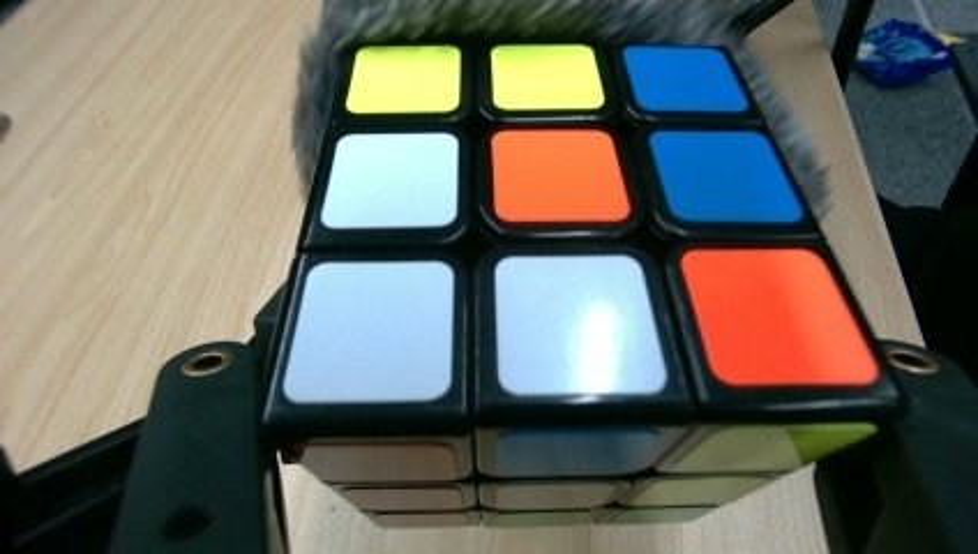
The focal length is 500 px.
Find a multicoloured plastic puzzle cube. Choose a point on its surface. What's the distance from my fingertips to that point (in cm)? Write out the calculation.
Where the fingertips would meet: at (533, 286), depth: about 11.2 cm
Multicoloured plastic puzzle cube: at (577, 218), depth: about 7.1 cm
Forward = object depth - fingertip depth = 7.1 - 11.2 = -4.1 cm
Right of the fingertips: about 0.3 cm
Down from the fingertips: about -1.0 cm
Total distance = sqrt(forward^2 + right^2 + down^2) = sqrt((-4.1)^2 + 0.3^2 + (-1.0)^2) = 4.2 cm
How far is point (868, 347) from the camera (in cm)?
6.0
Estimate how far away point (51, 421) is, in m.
0.207
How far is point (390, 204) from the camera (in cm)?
7.3
